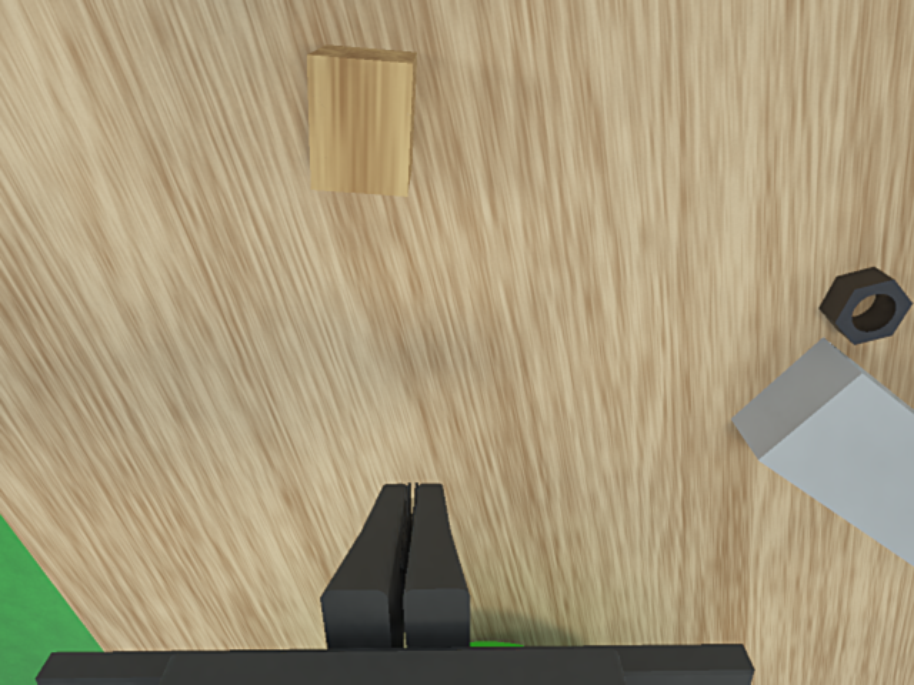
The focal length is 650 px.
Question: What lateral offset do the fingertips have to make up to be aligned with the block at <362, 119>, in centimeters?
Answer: left: 1.7 cm

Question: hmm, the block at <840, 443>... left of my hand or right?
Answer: right

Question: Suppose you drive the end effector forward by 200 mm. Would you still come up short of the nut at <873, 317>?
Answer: no

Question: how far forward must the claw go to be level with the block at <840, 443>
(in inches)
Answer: 3.6 in

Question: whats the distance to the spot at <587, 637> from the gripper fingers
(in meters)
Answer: 0.257 m

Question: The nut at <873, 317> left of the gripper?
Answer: no

